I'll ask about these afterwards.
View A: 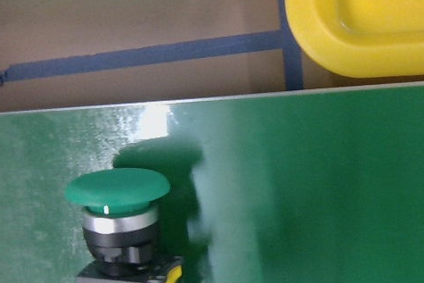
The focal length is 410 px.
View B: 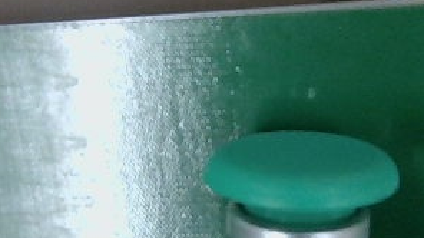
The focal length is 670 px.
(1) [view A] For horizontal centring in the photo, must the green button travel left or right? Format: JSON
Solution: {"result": "right"}
